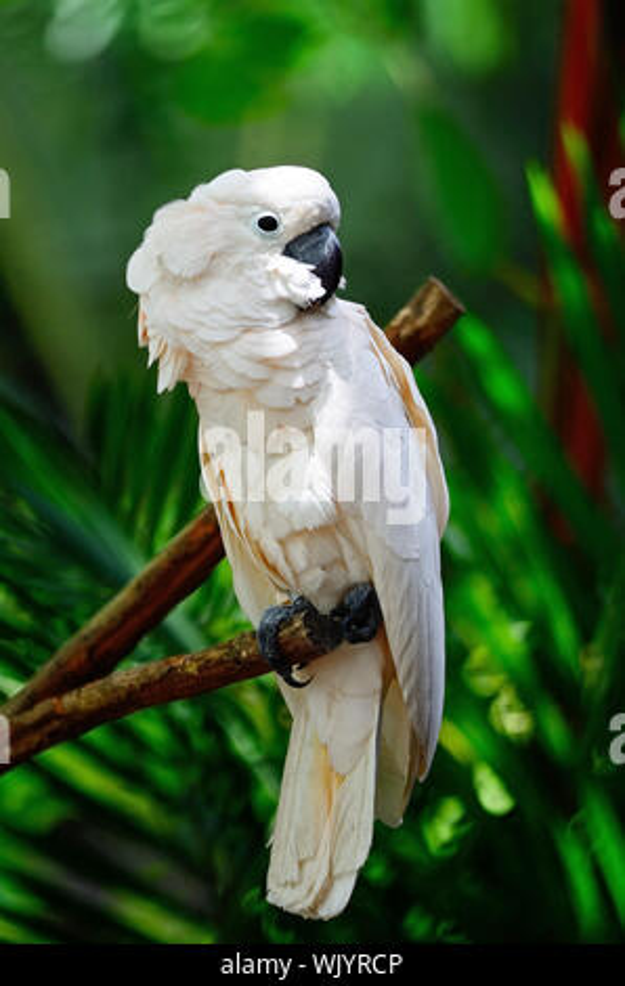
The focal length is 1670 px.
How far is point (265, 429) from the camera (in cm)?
100.6
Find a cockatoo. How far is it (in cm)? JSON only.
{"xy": [298, 525], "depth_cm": 101.2}
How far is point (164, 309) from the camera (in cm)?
98.6
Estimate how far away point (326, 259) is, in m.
0.96
